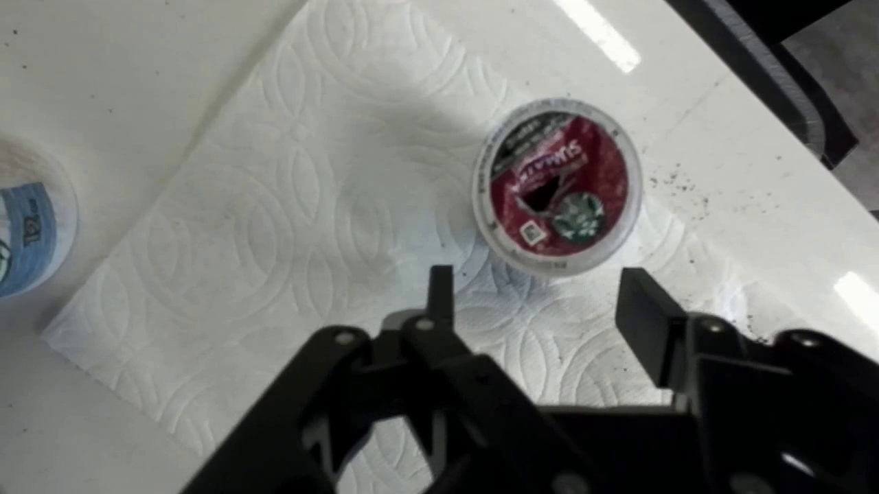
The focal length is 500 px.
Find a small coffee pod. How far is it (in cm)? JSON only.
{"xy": [584, 154], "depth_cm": 14.7}
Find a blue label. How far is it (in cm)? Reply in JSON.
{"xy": [31, 232], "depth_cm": 16.0}
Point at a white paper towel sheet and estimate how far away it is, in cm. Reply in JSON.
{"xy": [275, 226], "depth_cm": 18.7}
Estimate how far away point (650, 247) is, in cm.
19.1
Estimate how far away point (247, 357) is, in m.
0.187
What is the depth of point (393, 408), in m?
0.119
